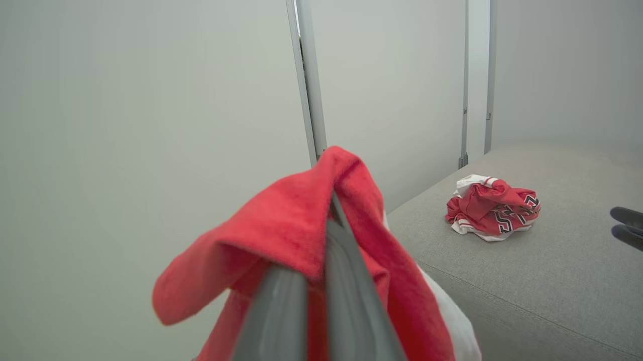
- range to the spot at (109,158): 47 centimeters.
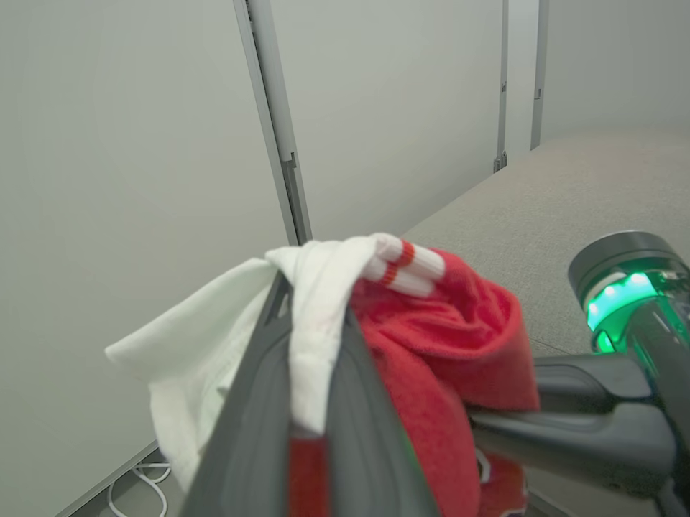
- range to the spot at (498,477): 12 centimeters.
